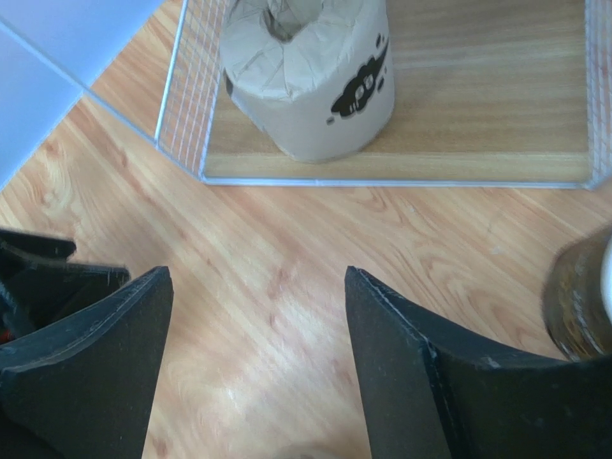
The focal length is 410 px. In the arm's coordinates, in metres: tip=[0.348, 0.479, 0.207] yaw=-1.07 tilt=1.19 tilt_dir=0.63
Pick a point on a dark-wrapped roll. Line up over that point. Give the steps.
Dark-wrapped roll: at (593, 287)
Going straight down, the gripper lands at: (334, 314)
Gap right in the picture ≈ 0.138 m
Gap up in the picture ≈ 0.002 m
Picture right, in the arm's axes = (cos(yaw), sin(yaw)) = (cos(-1.07), sin(-1.07)) = (0.480, -0.877)
Picture up, in the arm's axes = (-sin(yaw), cos(yaw)) = (0.877, 0.480)
Move = gap right · picture right + gap up · picture up = 0.138 · (0.480, -0.877) + 0.002 · (0.877, 0.480) = (0.068, -0.120) m
Goal = tip + move = (0.348, 0.479) + (0.068, -0.120) = (0.416, 0.359) m
Distance to move = √(0.068² + (-0.120)²) = 0.138 m
Already lined up (within 0.02 m)? 0.138 ≥ 0.02, so no
